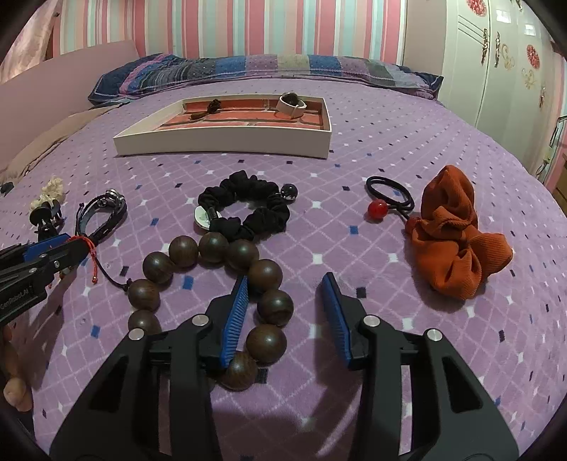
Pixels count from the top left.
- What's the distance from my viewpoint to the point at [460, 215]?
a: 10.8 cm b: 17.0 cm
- a
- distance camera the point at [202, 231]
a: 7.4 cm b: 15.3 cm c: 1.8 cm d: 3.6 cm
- b
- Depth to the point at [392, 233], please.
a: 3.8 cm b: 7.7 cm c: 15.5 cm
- c
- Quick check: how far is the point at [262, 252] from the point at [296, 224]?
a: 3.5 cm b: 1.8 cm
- a
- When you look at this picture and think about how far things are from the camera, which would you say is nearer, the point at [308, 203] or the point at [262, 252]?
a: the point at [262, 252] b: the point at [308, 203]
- a
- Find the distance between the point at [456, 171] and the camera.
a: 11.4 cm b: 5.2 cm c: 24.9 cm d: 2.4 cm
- a
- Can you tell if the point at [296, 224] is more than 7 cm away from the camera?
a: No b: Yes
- b
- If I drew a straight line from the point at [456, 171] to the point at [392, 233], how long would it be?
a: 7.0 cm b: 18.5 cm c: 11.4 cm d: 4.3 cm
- a
